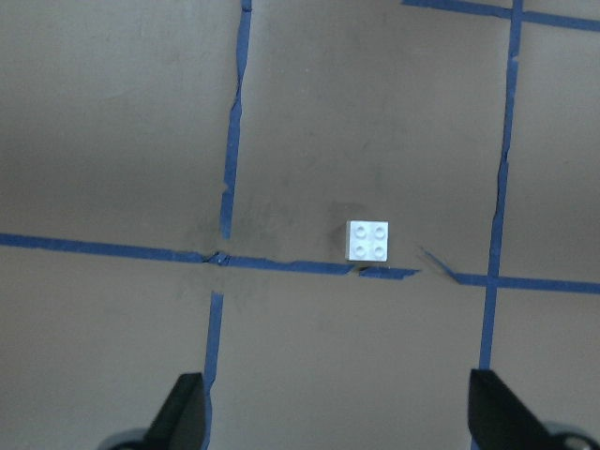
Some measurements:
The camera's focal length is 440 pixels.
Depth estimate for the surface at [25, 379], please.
360 mm
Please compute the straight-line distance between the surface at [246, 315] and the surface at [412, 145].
206 mm
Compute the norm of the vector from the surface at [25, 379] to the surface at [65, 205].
148 mm
